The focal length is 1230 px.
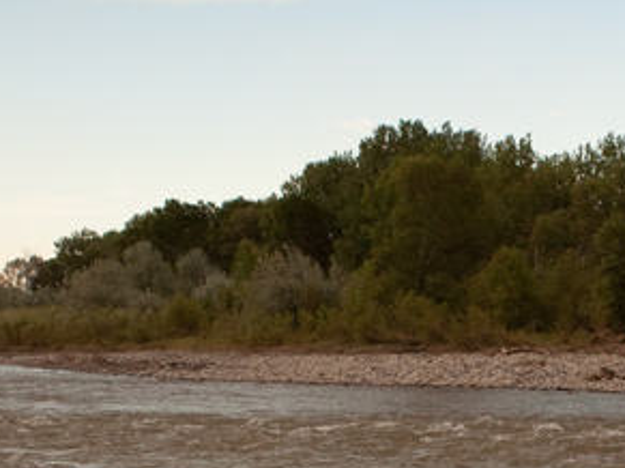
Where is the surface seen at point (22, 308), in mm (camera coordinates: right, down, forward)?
(-14851, 3918, 67123)

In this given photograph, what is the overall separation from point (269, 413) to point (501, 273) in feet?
80.8

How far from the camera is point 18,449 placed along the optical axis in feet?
58.1

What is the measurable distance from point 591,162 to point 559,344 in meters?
26.4

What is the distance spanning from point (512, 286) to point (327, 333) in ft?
23.8

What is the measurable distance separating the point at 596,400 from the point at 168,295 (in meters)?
44.2

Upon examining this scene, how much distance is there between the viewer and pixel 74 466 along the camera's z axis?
1554cm

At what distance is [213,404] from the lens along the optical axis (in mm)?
24919

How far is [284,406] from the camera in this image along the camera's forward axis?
942 inches

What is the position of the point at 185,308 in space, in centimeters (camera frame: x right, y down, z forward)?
(-522, 321, 5410)

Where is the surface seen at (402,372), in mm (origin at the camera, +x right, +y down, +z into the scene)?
(2483, 3687, 32556)

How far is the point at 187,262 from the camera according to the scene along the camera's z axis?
71.5 metres

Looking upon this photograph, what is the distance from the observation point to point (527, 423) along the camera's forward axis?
18836mm

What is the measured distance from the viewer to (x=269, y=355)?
144 ft

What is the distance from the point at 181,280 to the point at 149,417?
157 feet

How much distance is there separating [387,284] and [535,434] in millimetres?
32468

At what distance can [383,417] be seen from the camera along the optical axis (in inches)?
817

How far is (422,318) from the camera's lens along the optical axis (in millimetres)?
44238
